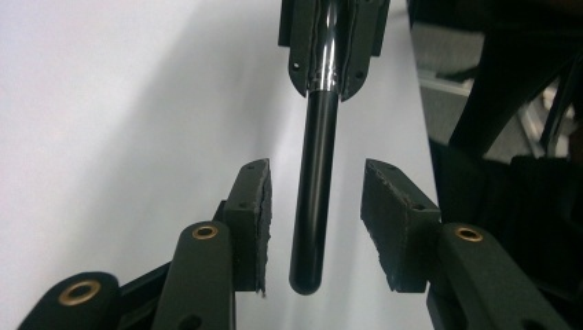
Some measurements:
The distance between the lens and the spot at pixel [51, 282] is 14.1cm.
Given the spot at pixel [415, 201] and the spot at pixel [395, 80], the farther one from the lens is the spot at pixel [395, 80].
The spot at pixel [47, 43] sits 23.0cm from the camera.
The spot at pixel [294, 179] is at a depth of 18.8cm.
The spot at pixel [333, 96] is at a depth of 11.3cm.
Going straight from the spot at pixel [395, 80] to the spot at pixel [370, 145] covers 8.0cm.
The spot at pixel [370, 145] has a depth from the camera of 21.2cm.
